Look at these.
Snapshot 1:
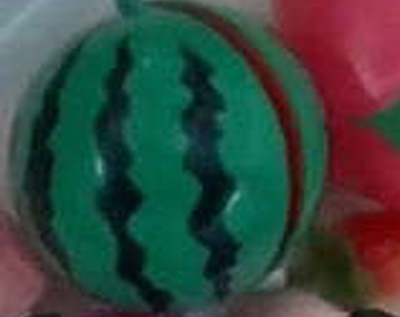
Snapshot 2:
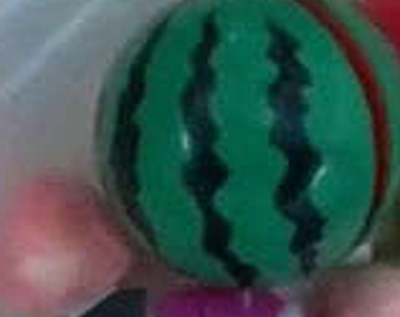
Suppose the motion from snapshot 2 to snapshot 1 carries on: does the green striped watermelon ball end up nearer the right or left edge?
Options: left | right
left
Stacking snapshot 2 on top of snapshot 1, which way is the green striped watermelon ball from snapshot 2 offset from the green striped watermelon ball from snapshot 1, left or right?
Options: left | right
right
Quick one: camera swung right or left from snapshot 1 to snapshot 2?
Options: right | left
left
